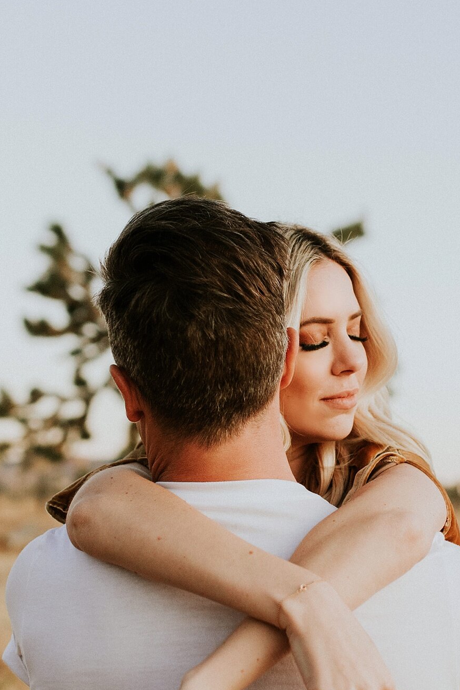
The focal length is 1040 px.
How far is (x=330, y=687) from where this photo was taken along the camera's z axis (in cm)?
128

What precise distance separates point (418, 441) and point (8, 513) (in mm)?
39717

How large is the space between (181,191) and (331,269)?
4.09 metres

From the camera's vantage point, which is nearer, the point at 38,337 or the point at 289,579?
the point at 289,579

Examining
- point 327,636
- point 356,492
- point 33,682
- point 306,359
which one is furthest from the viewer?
point 306,359

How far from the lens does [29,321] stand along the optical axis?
23.6 feet

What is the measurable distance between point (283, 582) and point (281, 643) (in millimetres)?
86

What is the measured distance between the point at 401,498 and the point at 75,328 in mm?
5764

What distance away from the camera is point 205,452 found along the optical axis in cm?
157

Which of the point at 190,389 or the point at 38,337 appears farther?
the point at 38,337

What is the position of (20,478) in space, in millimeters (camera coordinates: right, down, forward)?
(-15313, 9913, 77824)

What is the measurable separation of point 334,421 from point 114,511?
115 cm

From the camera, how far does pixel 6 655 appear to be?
72.8 inches

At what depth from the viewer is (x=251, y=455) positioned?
1576mm

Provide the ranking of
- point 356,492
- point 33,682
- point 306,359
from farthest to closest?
point 306,359 > point 356,492 > point 33,682

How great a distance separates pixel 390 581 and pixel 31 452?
20.6 feet

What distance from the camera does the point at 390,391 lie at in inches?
126

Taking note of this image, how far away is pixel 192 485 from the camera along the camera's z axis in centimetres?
157

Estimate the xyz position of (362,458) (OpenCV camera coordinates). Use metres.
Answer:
(0.33, 0.28, 2.53)

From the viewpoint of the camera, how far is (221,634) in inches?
57.3

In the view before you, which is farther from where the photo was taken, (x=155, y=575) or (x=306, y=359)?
(x=306, y=359)

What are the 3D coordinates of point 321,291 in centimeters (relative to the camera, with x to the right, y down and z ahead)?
(24, -14, 271)

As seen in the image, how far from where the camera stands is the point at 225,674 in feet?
4.46
